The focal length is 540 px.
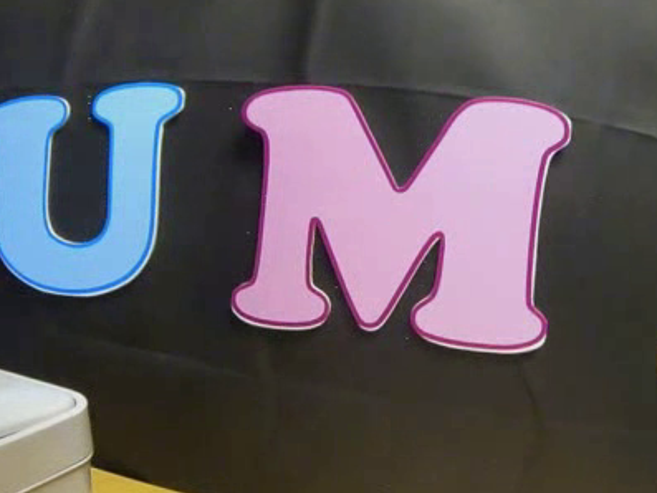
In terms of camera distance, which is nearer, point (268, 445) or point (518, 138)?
point (518, 138)

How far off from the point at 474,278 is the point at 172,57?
464mm

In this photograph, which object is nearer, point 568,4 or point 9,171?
point 568,4

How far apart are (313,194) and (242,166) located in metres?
0.091

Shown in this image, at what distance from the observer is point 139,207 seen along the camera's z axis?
1.984 ft

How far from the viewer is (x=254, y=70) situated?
0.575 meters

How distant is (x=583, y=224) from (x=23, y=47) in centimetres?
77.3

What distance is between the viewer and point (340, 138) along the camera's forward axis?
0.554 m

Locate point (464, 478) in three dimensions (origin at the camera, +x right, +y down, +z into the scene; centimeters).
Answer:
(17.0, 32.4, 57.8)

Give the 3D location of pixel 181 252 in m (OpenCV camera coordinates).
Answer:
(-0.173, 0.004, 0.603)

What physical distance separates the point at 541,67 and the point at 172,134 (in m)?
0.426

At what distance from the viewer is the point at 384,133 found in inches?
21.58

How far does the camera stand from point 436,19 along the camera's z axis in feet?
1.758

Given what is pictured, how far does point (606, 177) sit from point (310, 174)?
0.320 metres

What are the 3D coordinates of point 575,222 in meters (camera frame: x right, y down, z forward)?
(0.260, -0.037, 0.516)

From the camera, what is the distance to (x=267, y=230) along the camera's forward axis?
57.8 cm

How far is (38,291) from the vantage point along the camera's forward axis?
65.4cm

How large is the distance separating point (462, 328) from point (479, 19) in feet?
1.306

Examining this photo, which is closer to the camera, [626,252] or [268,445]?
[626,252]

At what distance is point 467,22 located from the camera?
20.85 inches

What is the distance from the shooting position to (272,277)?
583 mm
